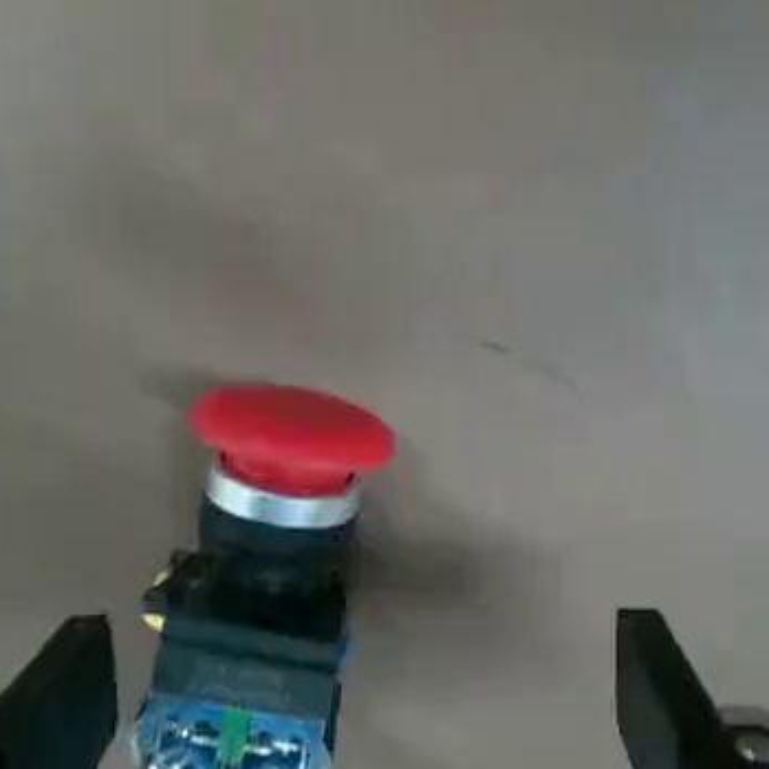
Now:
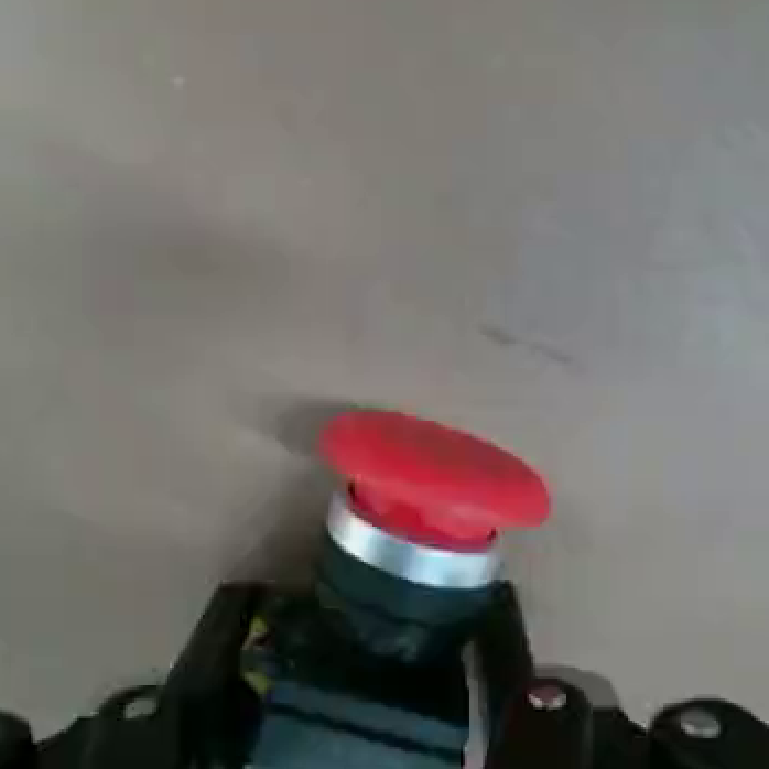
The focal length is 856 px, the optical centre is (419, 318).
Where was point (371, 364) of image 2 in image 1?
[383, 365]
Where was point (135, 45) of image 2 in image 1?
[197, 72]
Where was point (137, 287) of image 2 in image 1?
[184, 283]
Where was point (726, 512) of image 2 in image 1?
[687, 517]
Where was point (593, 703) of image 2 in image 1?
on the gripper
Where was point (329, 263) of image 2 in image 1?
[352, 274]
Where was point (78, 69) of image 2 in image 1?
[146, 90]
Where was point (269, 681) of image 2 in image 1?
moved
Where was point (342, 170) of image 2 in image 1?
[369, 193]
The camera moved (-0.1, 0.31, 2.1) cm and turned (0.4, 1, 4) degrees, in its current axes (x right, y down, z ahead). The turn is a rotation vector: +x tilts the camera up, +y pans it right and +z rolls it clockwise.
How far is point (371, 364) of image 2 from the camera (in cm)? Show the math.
In image 1: (383, 365)
Lens distortion: small
Corrected for the turn = (383, 365) rotated by (-0.4, -1, -4) degrees = (372, 374)
Disparity in y = 374 - 364 = 10 px
Pixels from centre = 374 - 318 = 56 px
Depth = (focal length × move down - pixels from centre × move ahead) / disparity = (856 × 0.31 - 56 × 2.1) / 10 = (265.36 - 117.6) / 10 = 147.76 / 10 = 14.8 cm
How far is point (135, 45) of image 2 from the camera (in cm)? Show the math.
In image 1: (197, 72)
Lens distortion: small
Corrected for the turn = (197, 72) rotated by (-0.4, -1, -4) degrees = (165, 94)
Disparity in y = 94 - 45 = 49 px
Pixels from centre = 94 - 318 = -224 px
Depth = (focal length × move down - pixels from centre × move ahead) / disparity = (856 × 0.31 - (-224) × 2.1) / 49 = (265.36 - (-470.4)) / 49 = 735.76 / 49 = 15.0 cm
